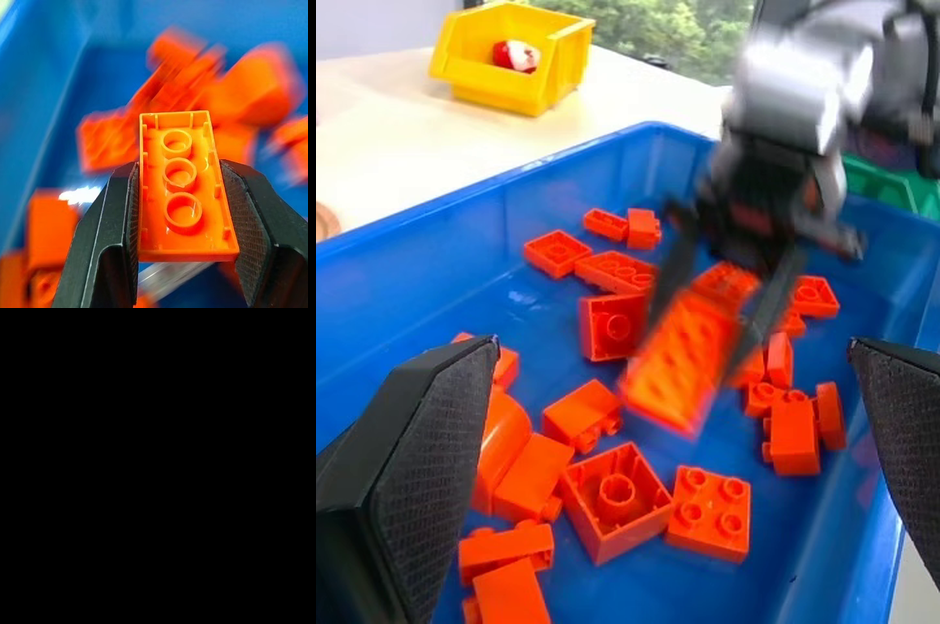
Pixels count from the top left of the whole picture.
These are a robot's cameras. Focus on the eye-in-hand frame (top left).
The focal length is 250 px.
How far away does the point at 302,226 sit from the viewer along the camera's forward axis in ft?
0.210

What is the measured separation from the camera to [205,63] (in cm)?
16.4

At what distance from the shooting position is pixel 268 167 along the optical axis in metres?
0.142

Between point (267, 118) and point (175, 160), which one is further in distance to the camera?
point (267, 118)

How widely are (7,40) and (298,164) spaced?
0.158m

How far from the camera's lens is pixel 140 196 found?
0.090 m

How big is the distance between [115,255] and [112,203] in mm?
15

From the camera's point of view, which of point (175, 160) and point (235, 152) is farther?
point (235, 152)

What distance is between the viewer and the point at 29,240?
4.04 inches

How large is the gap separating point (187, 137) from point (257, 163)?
58 millimetres

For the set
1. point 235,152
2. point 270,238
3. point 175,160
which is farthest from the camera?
point 235,152

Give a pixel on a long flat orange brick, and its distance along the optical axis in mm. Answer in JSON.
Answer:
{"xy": [183, 187], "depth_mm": 91}

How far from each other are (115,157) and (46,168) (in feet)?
0.137

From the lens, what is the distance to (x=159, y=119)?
0.116 meters

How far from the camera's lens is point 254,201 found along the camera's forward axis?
7.0cm

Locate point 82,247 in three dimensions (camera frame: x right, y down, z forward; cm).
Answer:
(-1.7, 2.2, 6.0)

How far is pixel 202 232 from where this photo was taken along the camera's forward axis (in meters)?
0.084

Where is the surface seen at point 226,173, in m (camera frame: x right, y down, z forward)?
(0.026, 0.007, 0.092)
